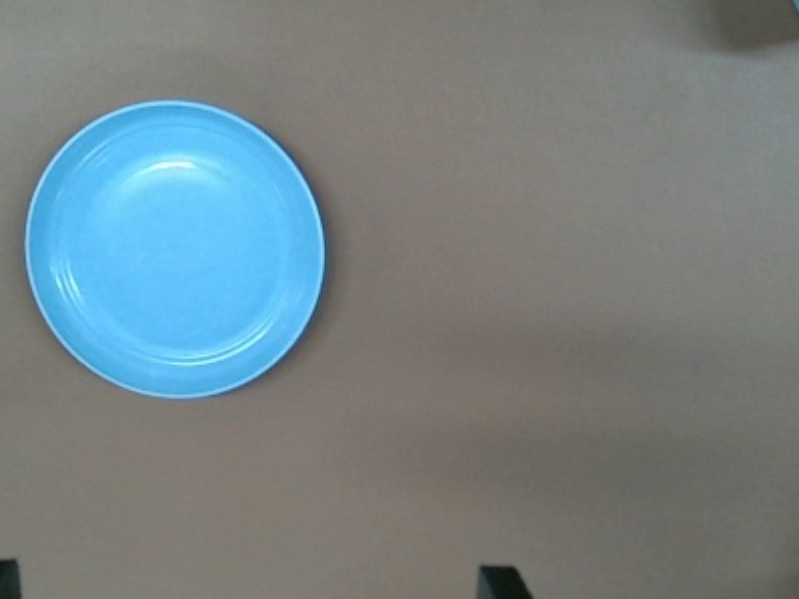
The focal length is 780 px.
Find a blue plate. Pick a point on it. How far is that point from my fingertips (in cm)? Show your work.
Where the fingertips would meet: pixel (256, 583), depth ≈ 16.4 cm
Blue plate: pixel (175, 237), depth ≈ 53.3 cm
Forward = object depth − fingertip depth = 53.3 − 16.4 = 36.9 cm
Right of the fingertips ≈ -8.0 cm
Down from the fingertips ≈ -10.4 cm
Total distance = √(forward² + right² + down²) = √(36.9² + (-8.0)² + (-10.4)²) = 39.2 cm
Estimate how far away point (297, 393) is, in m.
0.56
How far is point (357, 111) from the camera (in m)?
0.52
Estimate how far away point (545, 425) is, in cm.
56.0
